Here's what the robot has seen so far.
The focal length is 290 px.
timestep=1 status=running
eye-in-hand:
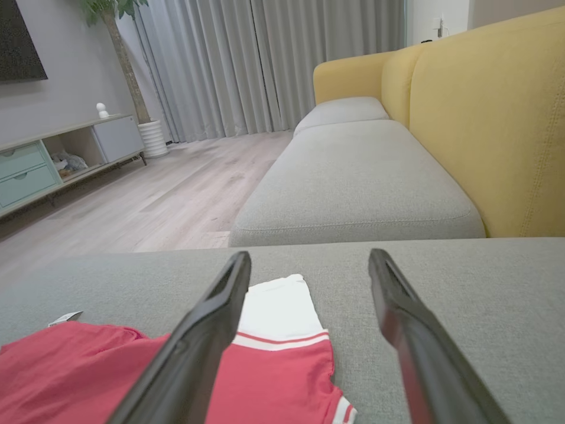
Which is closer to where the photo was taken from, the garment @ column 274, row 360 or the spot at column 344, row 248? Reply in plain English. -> Between the garment @ column 274, row 360 and the spot at column 344, row 248, the one closer to the camera is the garment @ column 274, row 360.
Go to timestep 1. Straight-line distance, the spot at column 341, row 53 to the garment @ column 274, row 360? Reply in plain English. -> In the real scene, the spot at column 341, row 53 and the garment @ column 274, row 360 are separated by 361.8 cm, point to point.
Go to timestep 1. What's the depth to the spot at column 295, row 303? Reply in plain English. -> The picture puts the spot at column 295, row 303 at a depth of 32.5 cm.
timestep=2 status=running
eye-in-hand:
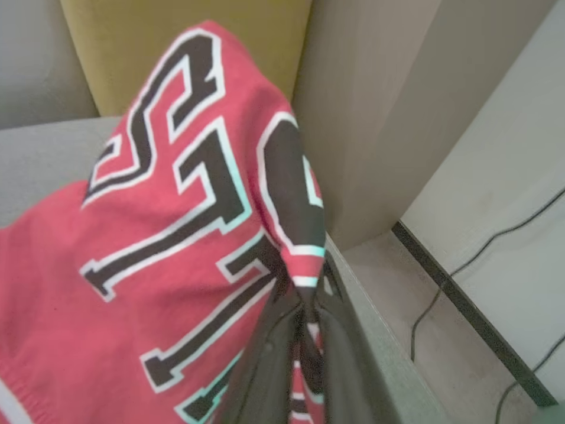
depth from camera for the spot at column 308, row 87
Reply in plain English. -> By my estimate, the spot at column 308, row 87 is 52.0 cm from the camera.
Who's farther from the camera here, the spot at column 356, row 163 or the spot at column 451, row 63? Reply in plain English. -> Of the two, the spot at column 356, row 163 and the spot at column 451, row 63, the farther is the spot at column 356, row 163.
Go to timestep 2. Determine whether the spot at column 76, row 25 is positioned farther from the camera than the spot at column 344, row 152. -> no
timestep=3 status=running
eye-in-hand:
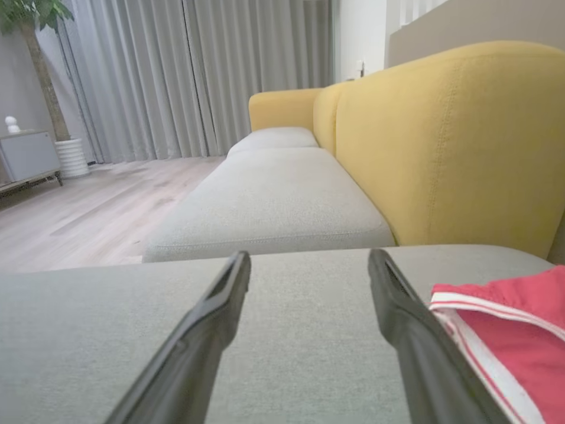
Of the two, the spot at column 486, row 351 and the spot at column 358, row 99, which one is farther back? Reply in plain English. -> Of the spot at column 486, row 351 and the spot at column 358, row 99, the one sitting further away is the spot at column 358, row 99.
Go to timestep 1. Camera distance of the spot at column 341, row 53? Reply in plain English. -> The picture puts the spot at column 341, row 53 at a depth of 328.2 cm.
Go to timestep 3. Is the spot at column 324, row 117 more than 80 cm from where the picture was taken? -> yes
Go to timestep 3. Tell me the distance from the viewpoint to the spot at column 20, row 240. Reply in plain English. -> The spot at column 20, row 240 lies at roughly 163.2 cm from the camera.
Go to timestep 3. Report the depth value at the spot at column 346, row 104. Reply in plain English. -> By my estimate, the spot at column 346, row 104 is 127.1 cm from the camera.
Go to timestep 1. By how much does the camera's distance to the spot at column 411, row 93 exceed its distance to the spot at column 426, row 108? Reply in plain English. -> Along the viewing axis, the spot at column 411, row 93 lies beyond the spot at column 426, row 108 by 30.0 cm.
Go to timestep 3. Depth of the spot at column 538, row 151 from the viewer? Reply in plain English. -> The picture puts the spot at column 538, row 151 at a depth of 47.5 cm.
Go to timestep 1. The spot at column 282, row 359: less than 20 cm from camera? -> no
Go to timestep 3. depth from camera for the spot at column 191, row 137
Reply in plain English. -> The camera depth at the spot at column 191, row 137 is 366.9 cm.
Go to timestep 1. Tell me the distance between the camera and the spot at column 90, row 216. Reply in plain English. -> Looking through the camera, the spot at column 90, row 216 is about 194.6 cm away.
